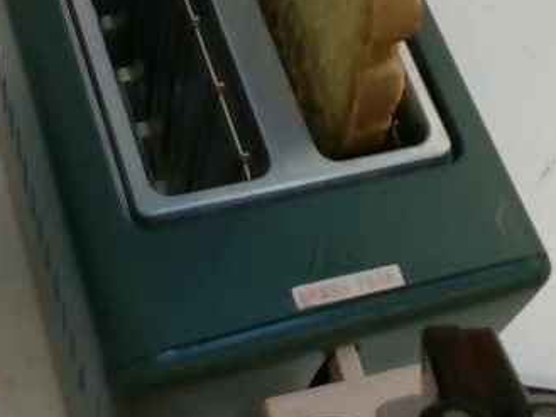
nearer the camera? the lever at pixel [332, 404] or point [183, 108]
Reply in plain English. I'd say the lever at pixel [332, 404].
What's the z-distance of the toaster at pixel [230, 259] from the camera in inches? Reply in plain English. Looks like 10 inches.
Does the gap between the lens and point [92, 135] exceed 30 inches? no
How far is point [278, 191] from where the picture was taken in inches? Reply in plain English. It's roughly 11 inches from the lens.
